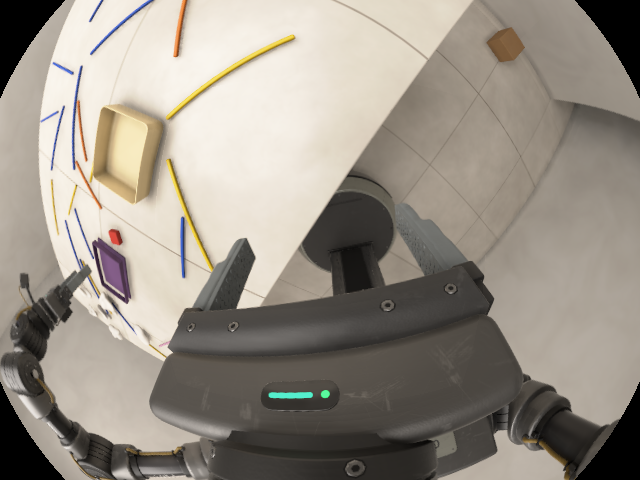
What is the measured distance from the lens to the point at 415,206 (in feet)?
3.91

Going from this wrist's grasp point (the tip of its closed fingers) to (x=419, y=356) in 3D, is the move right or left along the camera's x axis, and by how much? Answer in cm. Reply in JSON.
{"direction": "right", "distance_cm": 2.3}

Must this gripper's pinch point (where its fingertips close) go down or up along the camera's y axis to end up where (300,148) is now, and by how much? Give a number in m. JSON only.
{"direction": "up", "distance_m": 0.141}

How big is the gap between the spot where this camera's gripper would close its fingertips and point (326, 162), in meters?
0.21

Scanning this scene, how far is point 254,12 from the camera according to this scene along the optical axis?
0.18 meters

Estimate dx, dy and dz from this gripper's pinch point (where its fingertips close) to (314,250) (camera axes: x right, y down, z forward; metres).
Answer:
(-0.028, 0.058, 0.895)

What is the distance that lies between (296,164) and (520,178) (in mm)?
1747

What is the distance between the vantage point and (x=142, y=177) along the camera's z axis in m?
0.29

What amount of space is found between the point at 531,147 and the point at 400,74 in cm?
166.1

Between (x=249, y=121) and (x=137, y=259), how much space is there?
49.2 cm

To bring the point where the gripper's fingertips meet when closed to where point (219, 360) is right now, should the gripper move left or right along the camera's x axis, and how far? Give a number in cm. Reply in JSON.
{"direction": "left", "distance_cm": 3.1}

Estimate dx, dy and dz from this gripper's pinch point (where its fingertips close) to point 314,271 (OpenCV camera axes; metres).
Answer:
(-0.039, 0.223, 1.293)

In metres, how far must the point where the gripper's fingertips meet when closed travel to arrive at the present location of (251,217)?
0.26

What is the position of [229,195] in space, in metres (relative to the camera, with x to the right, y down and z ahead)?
(-0.164, -0.081, 0.354)

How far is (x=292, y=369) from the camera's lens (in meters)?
0.05

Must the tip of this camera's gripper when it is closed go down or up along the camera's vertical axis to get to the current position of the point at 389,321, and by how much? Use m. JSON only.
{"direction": "down", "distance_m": 0.028}

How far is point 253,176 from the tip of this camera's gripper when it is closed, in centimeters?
24.0

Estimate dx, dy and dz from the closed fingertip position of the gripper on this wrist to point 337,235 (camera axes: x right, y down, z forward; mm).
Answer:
(83, -16, 851)

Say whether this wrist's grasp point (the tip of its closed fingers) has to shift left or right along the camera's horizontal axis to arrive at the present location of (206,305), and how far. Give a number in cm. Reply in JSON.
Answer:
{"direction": "left", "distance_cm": 6.0}

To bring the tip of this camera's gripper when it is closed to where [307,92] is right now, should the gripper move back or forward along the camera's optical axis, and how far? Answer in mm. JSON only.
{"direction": "forward", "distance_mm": 114}
